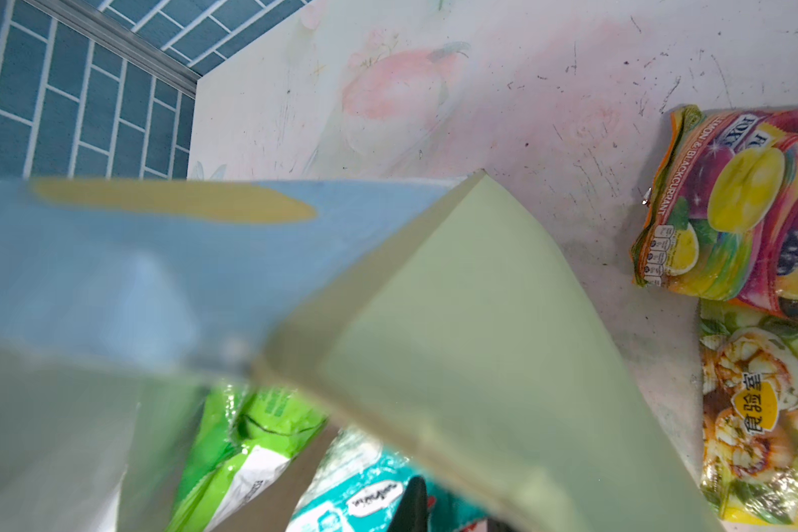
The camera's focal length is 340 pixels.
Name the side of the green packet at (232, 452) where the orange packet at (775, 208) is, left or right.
Right
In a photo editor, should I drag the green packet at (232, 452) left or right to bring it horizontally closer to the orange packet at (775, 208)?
Right
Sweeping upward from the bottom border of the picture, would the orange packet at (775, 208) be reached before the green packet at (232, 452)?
No
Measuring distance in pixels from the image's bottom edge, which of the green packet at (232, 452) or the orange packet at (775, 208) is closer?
The green packet
